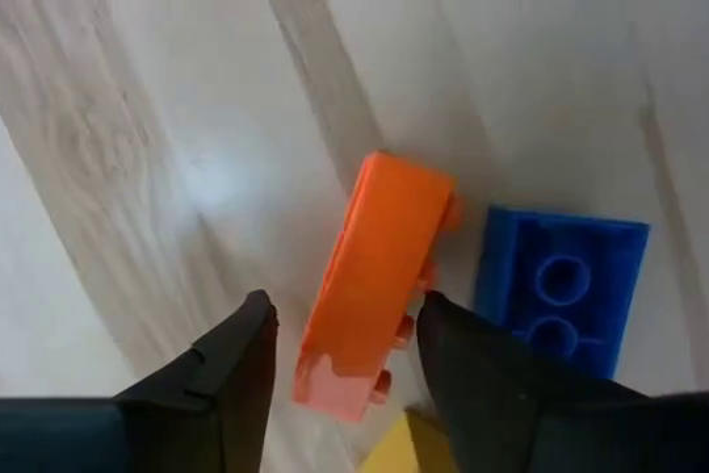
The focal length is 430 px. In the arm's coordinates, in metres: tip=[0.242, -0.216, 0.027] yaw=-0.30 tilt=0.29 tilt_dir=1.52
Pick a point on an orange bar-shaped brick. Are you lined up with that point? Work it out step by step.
Orange bar-shaped brick: pixel (374, 283)
Spot straight below the gripper: (345, 314)
Error right in the image ≈ 0.007 m
Error up in the image ≈ 0.009 m
Image right, in the arm's axes = (cos(yaw), sin(yaw)) = (cos(-0.30), sin(-0.30)) = (0.955, -0.296)
Image up, in the arm's axes = (-sin(yaw), cos(yaw)) = (0.296, 0.955)
Move = error right × image right + error up × image up = 0.007 × (0.955, -0.296) + 0.009 × (0.296, 0.955) = (0.009, 0.007) m
New position = tip + move = (0.242, -0.216) + (0.009, 0.007) = (0.251, -0.209) m
Distance to move = √(0.009² + 0.007²) = 0.011 m
Lined up (within 0.02 m)? 0.011 < 0.02, so yes
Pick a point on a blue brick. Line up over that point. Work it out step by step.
Blue brick: pixel (558, 283)
Spot straight below the gripper: (345, 314)
Error right in the image ≈ 0.053 m
Error up in the image ≈ 0.009 m
Image right, in the arm's axes = (cos(yaw), sin(yaw)) = (cos(-0.30), sin(-0.30)) = (0.955, -0.296)
Image up, in the arm's axes = (-sin(yaw), cos(yaw)) = (0.296, 0.955)
Move = error right × image right + error up × image up = 0.053 × (0.955, -0.296) + 0.009 × (0.296, 0.955) = (0.053, -0.007) m
New position = tip + move = (0.242, -0.216) + (0.053, -0.007) = (0.295, -0.223) m
Distance to move = √(0.053² + (-0.007)²) = 0.053 m
Already lined up (within 0.02 m)? 0.053 ≥ 0.02, so no
